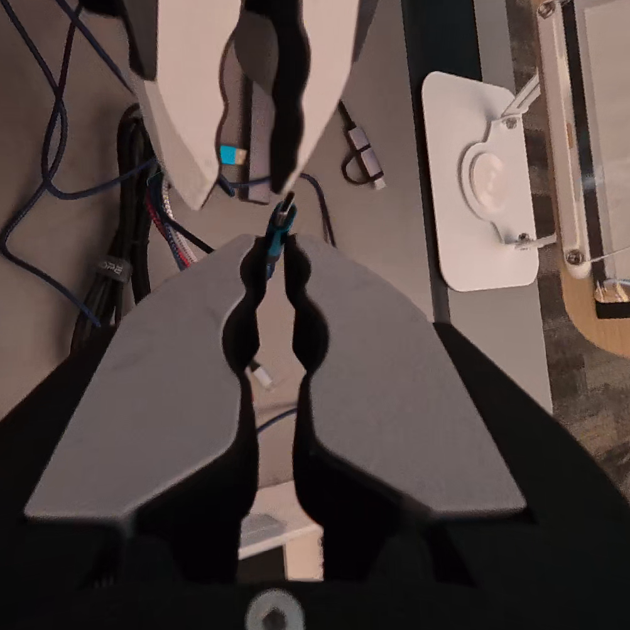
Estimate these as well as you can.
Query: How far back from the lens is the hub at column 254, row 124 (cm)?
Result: 38.0 centimetres
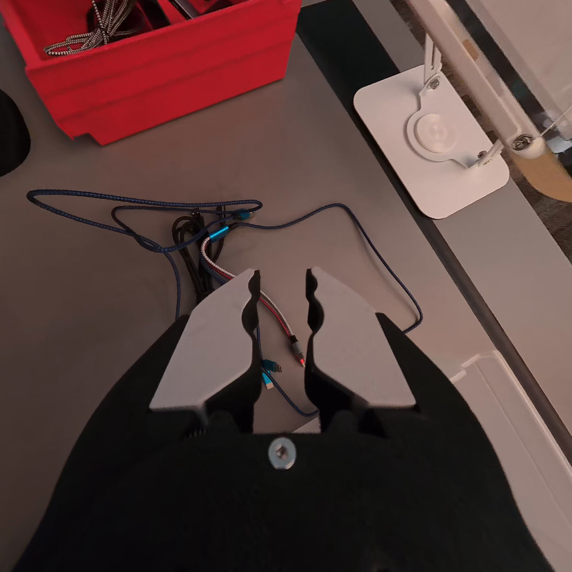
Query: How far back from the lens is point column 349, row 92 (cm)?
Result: 35.6 centimetres
